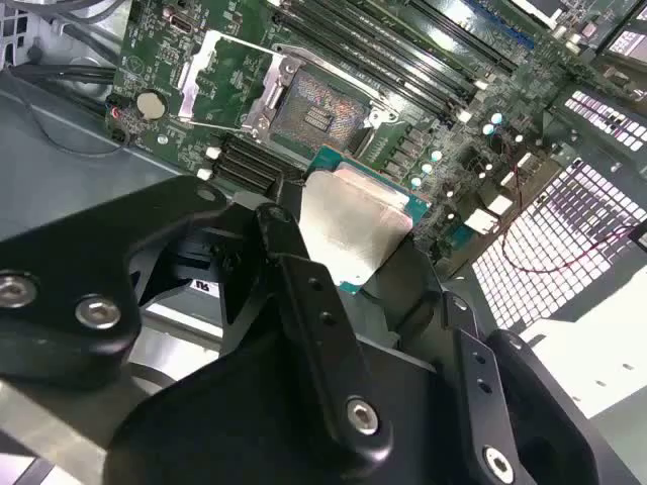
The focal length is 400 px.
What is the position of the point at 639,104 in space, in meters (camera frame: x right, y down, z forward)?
(0.179, -0.077, 0.223)

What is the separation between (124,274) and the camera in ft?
0.224

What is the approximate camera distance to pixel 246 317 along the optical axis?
0.097 metres

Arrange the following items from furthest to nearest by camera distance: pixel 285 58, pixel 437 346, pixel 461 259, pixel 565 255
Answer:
pixel 461 259
pixel 285 58
pixel 565 255
pixel 437 346

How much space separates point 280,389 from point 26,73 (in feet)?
1.093

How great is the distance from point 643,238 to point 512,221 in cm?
10.3

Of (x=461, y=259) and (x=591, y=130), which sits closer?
(x=591, y=130)

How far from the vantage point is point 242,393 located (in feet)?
0.209

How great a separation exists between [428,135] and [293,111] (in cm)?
10.4

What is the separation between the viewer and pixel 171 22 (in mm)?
253

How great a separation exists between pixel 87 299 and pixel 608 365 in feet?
1.977

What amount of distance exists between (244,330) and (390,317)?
59 mm

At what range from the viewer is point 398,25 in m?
0.261

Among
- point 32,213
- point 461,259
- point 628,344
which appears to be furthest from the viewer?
point 628,344

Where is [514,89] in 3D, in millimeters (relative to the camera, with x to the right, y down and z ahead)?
(138, -109, 285)

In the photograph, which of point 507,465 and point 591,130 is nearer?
point 507,465

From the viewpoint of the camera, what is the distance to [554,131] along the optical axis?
0.971 ft

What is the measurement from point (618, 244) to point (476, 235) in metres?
0.122

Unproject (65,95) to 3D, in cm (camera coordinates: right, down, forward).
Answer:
(-19.9, -11.3, 30.8)

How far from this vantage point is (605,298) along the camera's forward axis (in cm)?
20.7

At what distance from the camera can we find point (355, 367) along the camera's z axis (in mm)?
69

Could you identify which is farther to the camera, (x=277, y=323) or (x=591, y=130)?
(x=591, y=130)

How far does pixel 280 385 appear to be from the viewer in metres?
0.069
